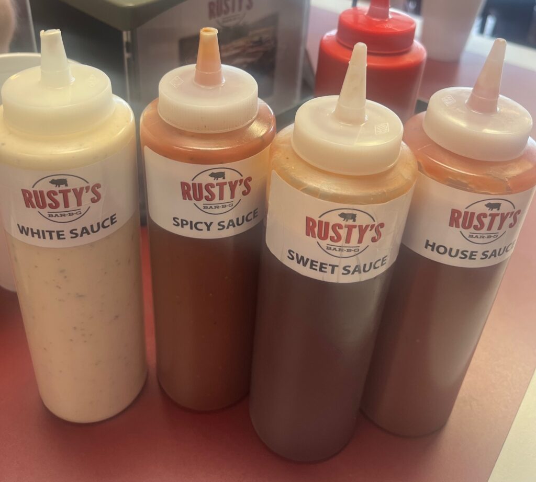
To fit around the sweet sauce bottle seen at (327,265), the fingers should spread 0.065 m.
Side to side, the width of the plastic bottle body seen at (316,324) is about 0.065 m.
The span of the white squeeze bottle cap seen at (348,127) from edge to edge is 0.054 m.
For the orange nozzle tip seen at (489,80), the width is 0.012 m.
